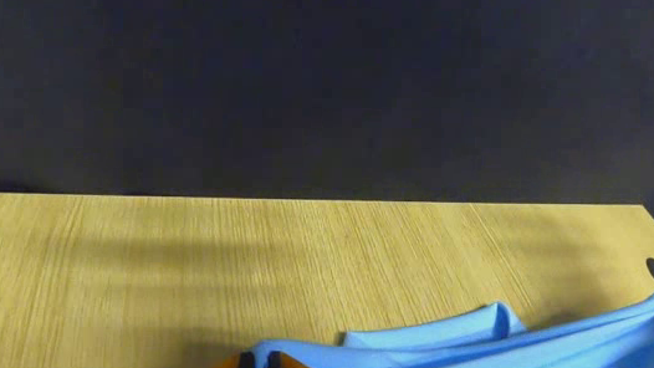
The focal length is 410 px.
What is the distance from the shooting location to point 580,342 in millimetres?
252

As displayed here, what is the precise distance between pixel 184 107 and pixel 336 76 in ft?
0.345

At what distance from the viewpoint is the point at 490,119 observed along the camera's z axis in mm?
311

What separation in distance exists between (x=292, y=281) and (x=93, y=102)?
0.205 m

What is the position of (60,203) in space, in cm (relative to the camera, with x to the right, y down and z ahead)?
(-22.4, 1.6, 28.2)

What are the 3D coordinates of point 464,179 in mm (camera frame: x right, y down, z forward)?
(133, -6, 368)

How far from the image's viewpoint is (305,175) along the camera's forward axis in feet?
1.077

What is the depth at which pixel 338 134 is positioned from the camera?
11.75 inches

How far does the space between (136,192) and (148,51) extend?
14.4cm

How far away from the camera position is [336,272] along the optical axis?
0.997ft

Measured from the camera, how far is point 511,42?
25.5 centimetres

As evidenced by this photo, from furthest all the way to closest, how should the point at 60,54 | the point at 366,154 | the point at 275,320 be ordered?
the point at 366,154 → the point at 275,320 → the point at 60,54

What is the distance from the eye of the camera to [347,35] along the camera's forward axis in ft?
0.775

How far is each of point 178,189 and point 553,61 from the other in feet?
1.101

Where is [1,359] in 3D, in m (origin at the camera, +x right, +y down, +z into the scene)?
(-0.202, 0.127, 0.165)

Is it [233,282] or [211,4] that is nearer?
[211,4]

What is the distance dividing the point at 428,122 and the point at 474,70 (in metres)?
0.060

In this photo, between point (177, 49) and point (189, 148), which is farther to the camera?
point (189, 148)

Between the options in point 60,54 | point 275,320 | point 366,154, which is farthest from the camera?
point 366,154

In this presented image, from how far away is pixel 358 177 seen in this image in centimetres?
34.0

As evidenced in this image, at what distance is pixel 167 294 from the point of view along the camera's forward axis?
9.84 inches

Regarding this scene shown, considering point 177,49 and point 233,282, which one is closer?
point 177,49

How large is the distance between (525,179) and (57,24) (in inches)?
17.13
